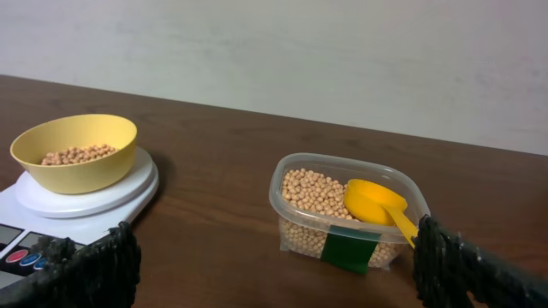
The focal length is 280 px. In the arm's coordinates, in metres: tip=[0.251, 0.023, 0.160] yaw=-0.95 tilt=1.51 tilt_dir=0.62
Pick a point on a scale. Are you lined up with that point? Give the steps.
Scale: pixel (40, 213)
Going straight down, the gripper lands: below the image
Gap right in the image: about -0.229 m
Gap up in the image: about 0.150 m
Image right, in the arm's axes = (cos(yaw), sin(yaw)) = (cos(-0.95), sin(-0.95)) = (0.582, -0.813)
Image up, in the arm's axes = (-sin(yaw), cos(yaw)) = (0.813, 0.582)
Move = gap right * image right + gap up * image up = -0.229 * (0.582, -0.813) + 0.150 * (0.813, 0.582) = (-0.011, 0.273) m
Goal = tip + move = (0.251, 0.023) + (-0.011, 0.273) = (0.240, 0.296) m
Distance to move = sqrt((-0.011)^2 + 0.273^2) = 0.273 m
Lined up (within 0.02 m)? 0.273 >= 0.02, so no
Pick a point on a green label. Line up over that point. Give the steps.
Green label: pixel (347, 252)
Going straight down, the gripper lands: below the image
Gap right in the image: about 0.084 m
Gap up in the image: about 0.127 m
Image right, in the arm's axes = (cos(yaw), sin(yaw)) = (cos(-0.95), sin(-0.95)) = (0.582, -0.813)
Image up, in the arm's axes = (-sin(yaw), cos(yaw)) = (0.813, 0.582)
Move = gap right * image right + gap up * image up = 0.084 * (0.582, -0.813) + 0.127 * (0.813, 0.582) = (0.152, 0.006) m
Goal = tip + move = (0.251, 0.023) + (0.152, 0.006) = (0.403, 0.029) m
Distance to move = sqrt(0.152^2 + 0.006^2) = 0.152 m
Lined up to begin with (within 0.02 m)? 0.152 >= 0.02, so no
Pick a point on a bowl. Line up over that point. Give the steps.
Bowl: pixel (82, 131)
Going straight down, the gripper lands: below the image
Gap right in the image: about -0.233 m
Gap up in the image: about 0.248 m
Image right, in the arm's axes = (cos(yaw), sin(yaw)) = (cos(-0.95), sin(-0.95)) = (0.582, -0.813)
Image up, in the arm's axes = (-sin(yaw), cos(yaw)) = (0.813, 0.582)
Move = gap right * image right + gap up * image up = -0.233 * (0.582, -0.813) + 0.248 * (0.813, 0.582) = (0.066, 0.334) m
Goal = tip + move = (0.251, 0.023) + (0.066, 0.334) = (0.317, 0.357) m
Distance to move = sqrt(0.066^2 + 0.334^2) = 0.340 m
Lined up to begin with (within 0.02 m)? 0.340 >= 0.02, so no
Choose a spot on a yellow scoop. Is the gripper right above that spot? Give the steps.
Yellow scoop: pixel (373, 204)
Going straight down, the gripper lands: below the image
Gap right in the image: about 0.106 m
Gap up in the image: about 0.149 m
Image right, in the arm's axes = (cos(yaw), sin(yaw)) = (cos(-0.95), sin(-0.95)) = (0.582, -0.813)
Image up, in the arm's axes = (-sin(yaw), cos(yaw)) = (0.813, 0.582)
Move = gap right * image right + gap up * image up = 0.106 * (0.582, -0.813) + 0.149 * (0.813, 0.582) = (0.183, 0.001) m
Goal = tip + move = (0.251, 0.023) + (0.183, 0.001) = (0.434, 0.024) m
Distance to move = sqrt(0.183^2 + 0.001^2) = 0.183 m
Lined up (within 0.02 m)? 0.183 >= 0.02, so no
